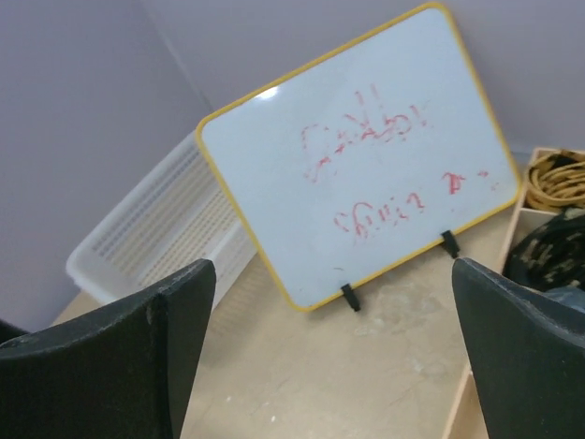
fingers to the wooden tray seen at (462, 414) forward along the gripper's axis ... 2.2 centimetres
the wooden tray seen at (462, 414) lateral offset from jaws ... Right 12.7 centimetres
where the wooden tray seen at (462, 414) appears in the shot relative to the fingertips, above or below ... Below
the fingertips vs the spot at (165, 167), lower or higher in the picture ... Lower
